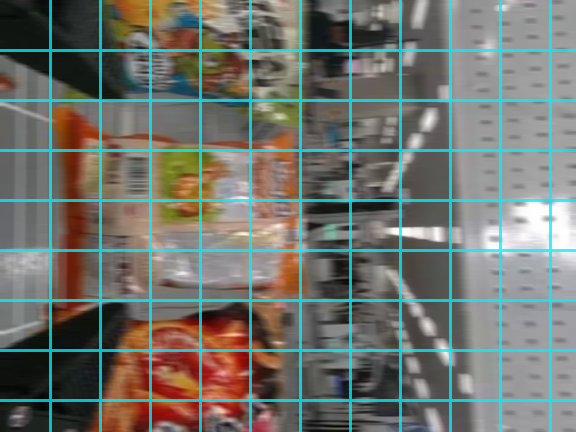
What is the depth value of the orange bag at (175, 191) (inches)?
14.8 in
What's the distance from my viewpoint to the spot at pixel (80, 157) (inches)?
14.3 in
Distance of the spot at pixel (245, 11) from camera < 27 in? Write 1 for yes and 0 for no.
1
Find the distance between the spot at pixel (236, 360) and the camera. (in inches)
15.6 in
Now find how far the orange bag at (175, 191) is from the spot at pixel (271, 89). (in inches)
5.7 in
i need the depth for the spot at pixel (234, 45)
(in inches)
16.2 in
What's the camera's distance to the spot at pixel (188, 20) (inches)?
15.6 in
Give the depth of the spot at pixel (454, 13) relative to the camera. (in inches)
16.8 in
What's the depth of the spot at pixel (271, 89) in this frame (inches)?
17.2 in
